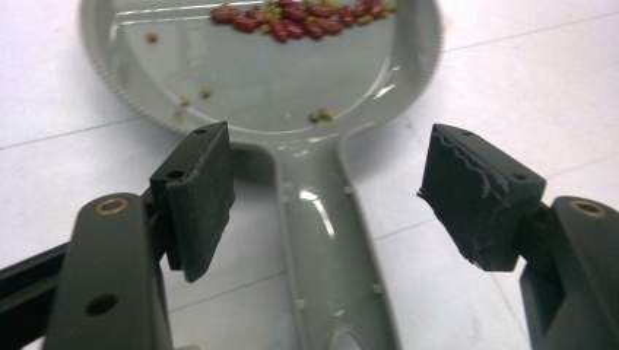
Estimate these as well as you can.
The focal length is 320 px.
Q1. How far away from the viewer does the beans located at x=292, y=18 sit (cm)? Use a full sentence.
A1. Measured from the camera, the beans located at x=292, y=18 is 18.2 cm away.

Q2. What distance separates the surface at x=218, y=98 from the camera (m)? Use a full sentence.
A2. Looking through the camera, the surface at x=218, y=98 is about 0.162 m away.

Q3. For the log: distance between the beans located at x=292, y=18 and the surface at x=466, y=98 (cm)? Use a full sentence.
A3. The beans located at x=292, y=18 and the surface at x=466, y=98 sit about 11.0 cm from each other.

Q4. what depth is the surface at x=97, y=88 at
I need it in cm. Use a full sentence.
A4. The camera sees the surface at x=97, y=88 at a depth of 16.2 cm.

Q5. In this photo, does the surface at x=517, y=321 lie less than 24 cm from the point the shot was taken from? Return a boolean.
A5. true

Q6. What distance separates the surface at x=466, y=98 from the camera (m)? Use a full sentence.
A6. From the lens, the surface at x=466, y=98 is about 0.180 m away.

